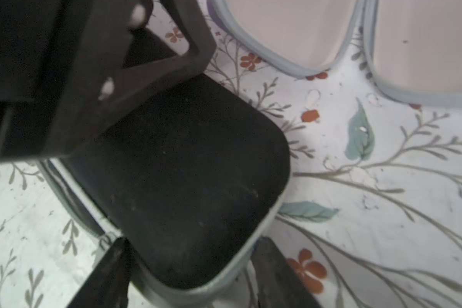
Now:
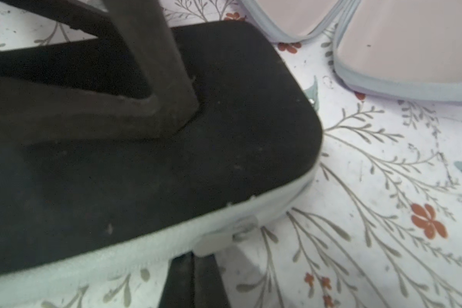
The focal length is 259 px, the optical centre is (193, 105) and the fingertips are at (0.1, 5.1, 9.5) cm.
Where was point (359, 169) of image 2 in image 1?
[445, 196]
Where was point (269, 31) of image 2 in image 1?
[289, 69]
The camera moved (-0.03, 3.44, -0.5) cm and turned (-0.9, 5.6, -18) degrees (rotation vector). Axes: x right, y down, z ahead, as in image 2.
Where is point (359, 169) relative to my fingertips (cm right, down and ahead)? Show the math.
In image 1: (445, 196)
Lens distortion: small
Without the rotation = (445, 196) rotated by (0.9, -5.6, 18) degrees = (364, 248)
Disparity in y = 248 - 169 = 79 px
Pixels from centre = 248 - 105 = 143 px
Depth = (focal length * move down - pixels from centre * move ahead) / disparity = (259 * 3.44 - 143 * (-0.5)) / 79 = (890.96 - (-71.5)) / 79 = 962.46 / 79 = 12.2 cm
Right of the camera: about 7.9 cm
Down from the camera: about 2.8 cm
From the fingertips = (right, down, depth) - fingertips = (7.9, 2.8, 12.2) - (0.1, 5.1, 9.5) = (7.8, -2.3, 2.7) cm
Is that point where the fingertips would close? no
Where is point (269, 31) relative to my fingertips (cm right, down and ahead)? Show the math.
In image 1: (289, 69)
Lens distortion: small
Without the rotation = (289, 69) rotated by (0.9, -5.6, 18) degrees = (268, 93)
Disparity in y = 93 - 31 = 62 px
Pixels from centre = 93 - 105 = -12 px
Depth = (focal length * move down - pixels from centre * move ahead) / disparity = (259 * 3.44 - (-12) * (-0.5)) / 62 = (890.96 - 6) / 62 = 884.96 / 62 = 14.3 cm
Right of the camera: about 4.2 cm
Down from the camera: about -3.8 cm
From the fingertips = (right, down, depth) - fingertips = (4.2, -3.8, 14.3) - (0.1, 5.1, 9.5) = (4.1, -8.9, 4.8) cm
Is that point where the fingertips would close? no
